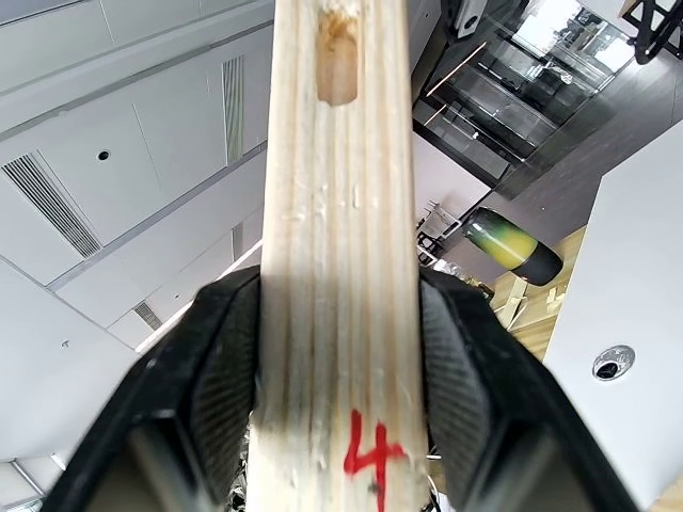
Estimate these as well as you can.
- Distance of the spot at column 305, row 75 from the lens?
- Roughly 99 mm.
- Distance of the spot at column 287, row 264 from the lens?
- Roughly 85 mm.
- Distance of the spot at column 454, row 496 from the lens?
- Roughly 63 mm.
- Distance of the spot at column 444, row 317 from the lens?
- Roughly 69 mm.
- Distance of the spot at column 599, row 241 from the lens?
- Roughly 684 mm.
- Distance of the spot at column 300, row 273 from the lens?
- Roughly 85 mm.
